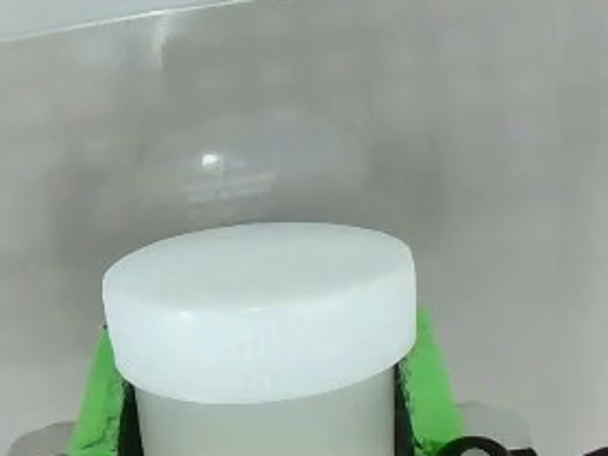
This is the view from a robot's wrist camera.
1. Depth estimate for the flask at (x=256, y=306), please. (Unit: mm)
115 mm.
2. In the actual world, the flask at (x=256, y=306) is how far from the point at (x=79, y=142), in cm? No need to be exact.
Straight line: 6 cm.
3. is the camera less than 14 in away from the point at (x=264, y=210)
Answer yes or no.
yes
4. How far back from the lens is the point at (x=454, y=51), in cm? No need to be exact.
Its depth is about 15 cm.
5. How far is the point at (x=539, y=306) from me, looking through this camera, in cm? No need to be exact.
18 cm from the camera.
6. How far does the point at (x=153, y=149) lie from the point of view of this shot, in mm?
Approximately 152 mm.
